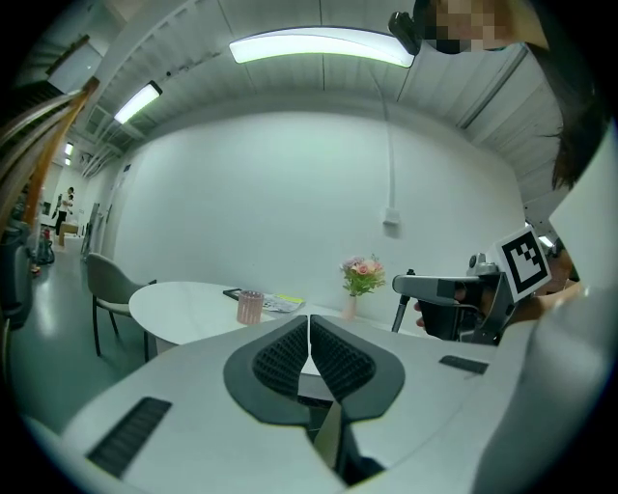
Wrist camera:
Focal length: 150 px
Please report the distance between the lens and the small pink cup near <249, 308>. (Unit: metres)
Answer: Maybe 0.434 metres.
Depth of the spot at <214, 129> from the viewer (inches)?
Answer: About 44.1 inches from the camera.
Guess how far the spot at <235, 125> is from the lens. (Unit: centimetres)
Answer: The camera is 109.1 centimetres from the spot at <235, 125>.
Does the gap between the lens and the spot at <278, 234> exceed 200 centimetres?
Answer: no
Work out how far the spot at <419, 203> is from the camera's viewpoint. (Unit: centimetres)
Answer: The depth is 84.8 centimetres.
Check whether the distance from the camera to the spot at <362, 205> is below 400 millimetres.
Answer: no
